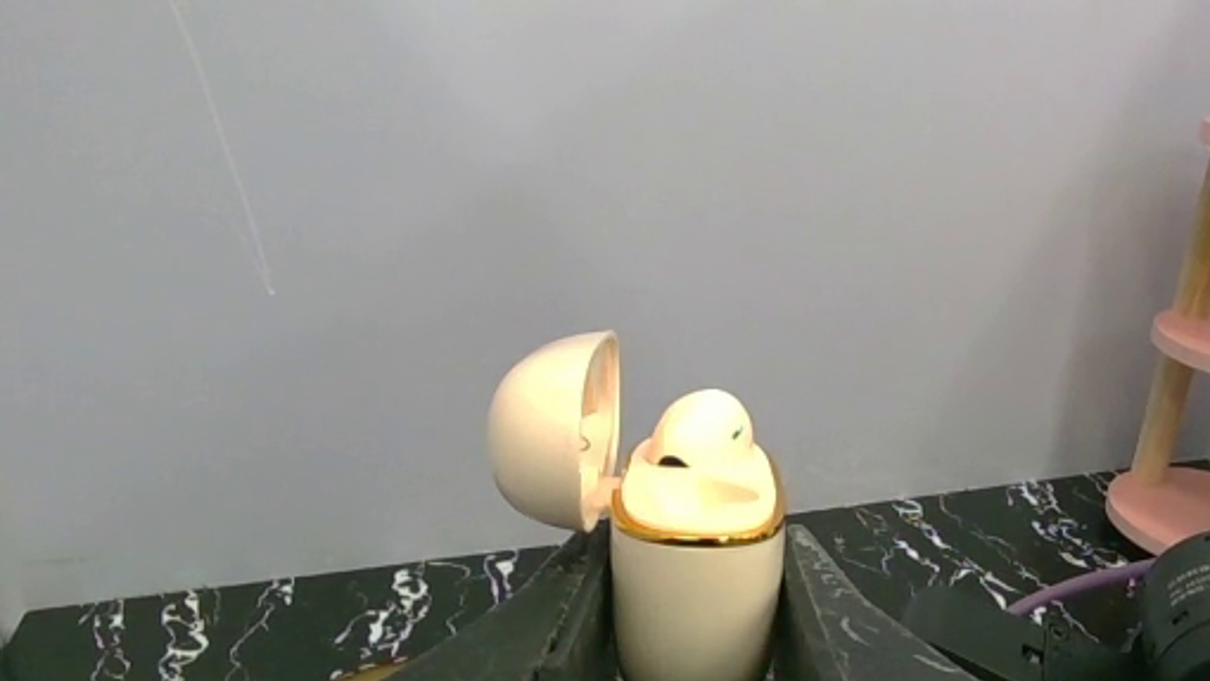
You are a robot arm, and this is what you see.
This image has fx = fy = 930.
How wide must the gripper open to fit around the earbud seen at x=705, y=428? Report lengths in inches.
0.5 in
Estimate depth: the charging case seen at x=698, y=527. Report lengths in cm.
11.0 cm
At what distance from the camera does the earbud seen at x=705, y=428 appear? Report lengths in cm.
11.9 cm
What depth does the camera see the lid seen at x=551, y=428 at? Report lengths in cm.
11.1 cm
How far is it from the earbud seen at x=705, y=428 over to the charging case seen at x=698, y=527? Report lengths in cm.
1.5 cm
